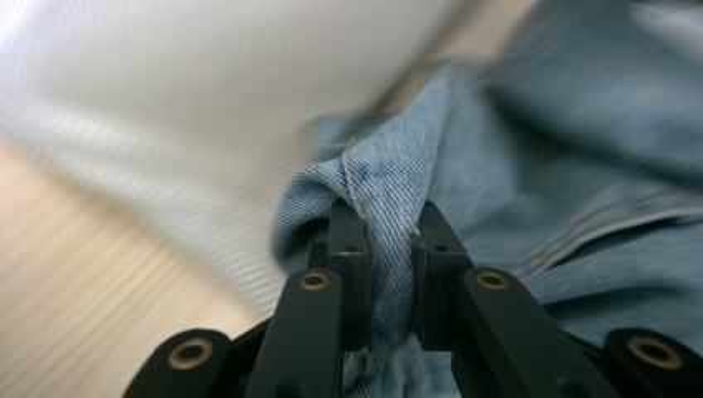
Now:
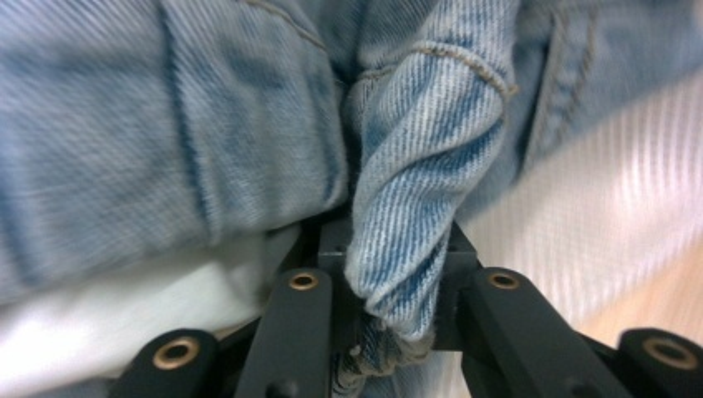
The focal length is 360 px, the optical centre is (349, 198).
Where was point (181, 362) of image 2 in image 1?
on the gripper
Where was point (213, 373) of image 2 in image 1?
on the gripper
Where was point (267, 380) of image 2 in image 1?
on the gripper
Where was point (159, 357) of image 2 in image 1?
on the gripper
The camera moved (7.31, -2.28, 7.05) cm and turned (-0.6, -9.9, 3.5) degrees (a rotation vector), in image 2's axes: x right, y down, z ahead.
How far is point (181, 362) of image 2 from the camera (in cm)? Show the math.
Match in image 1: it moves with the camera, so can't triangulate
Depth ≈ 5.5 cm
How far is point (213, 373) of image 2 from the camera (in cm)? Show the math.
Match in image 1: it moves with the camera, so can't triangulate
Depth ≈ 5.6 cm
